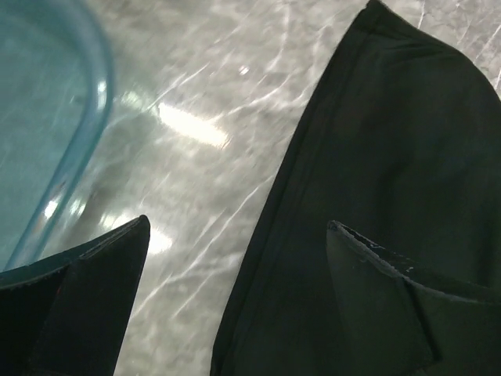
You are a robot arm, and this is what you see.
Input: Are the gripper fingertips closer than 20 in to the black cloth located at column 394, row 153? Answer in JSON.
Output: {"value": true}
